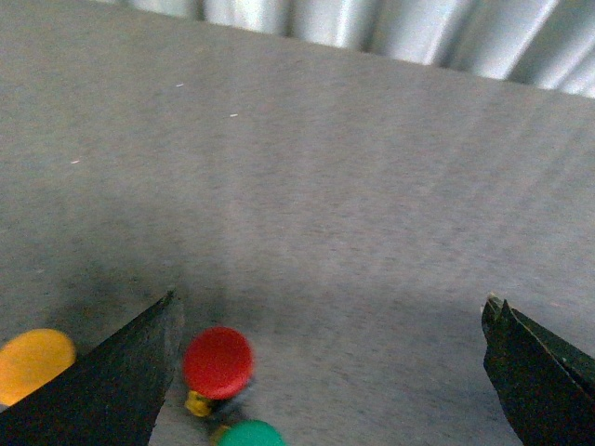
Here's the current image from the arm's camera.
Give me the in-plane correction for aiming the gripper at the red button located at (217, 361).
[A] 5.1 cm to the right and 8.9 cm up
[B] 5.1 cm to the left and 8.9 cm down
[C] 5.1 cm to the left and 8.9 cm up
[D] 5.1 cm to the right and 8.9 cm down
[B]
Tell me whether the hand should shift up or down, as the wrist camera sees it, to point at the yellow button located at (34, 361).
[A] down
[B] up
[A]
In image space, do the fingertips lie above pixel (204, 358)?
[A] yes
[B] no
[A]
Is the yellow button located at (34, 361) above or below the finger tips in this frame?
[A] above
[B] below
[B]
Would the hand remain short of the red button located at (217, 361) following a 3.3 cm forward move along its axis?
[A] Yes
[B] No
[A]
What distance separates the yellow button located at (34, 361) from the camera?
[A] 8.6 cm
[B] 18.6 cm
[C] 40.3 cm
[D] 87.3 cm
[B]
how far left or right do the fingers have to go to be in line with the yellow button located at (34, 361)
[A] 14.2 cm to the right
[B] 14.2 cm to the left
[B]
